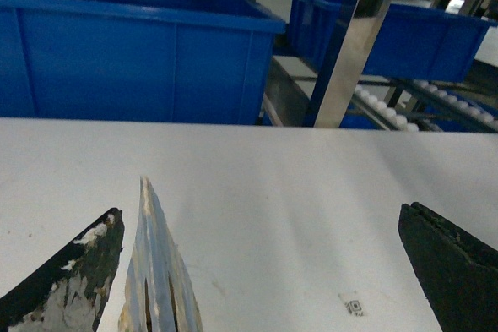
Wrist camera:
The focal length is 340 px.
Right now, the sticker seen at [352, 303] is 231 millimeters from the gripper tips.
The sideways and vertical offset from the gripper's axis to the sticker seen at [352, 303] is 89 millimeters right and 189 millimeters down.
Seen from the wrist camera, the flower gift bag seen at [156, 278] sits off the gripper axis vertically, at 49 millimeters down.
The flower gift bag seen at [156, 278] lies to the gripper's left.
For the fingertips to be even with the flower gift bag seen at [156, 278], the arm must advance 17 millimeters.
